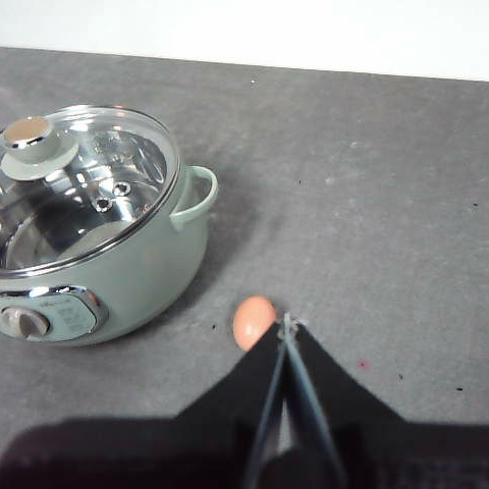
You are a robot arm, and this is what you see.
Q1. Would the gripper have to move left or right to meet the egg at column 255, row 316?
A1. Hmm, left.

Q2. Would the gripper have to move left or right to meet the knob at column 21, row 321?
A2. Hmm, left.

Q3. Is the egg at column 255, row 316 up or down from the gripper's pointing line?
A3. For pointing at the egg at column 255, row 316, the required vertical shift in the gripper's frame is down.

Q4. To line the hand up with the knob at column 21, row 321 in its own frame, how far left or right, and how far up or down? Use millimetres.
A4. The gripper should go 227 mm left and 131 mm down.

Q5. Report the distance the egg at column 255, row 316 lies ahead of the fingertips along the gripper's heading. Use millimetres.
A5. 272 mm ahead.

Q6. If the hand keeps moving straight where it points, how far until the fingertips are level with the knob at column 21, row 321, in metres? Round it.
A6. 0.23 m or so.

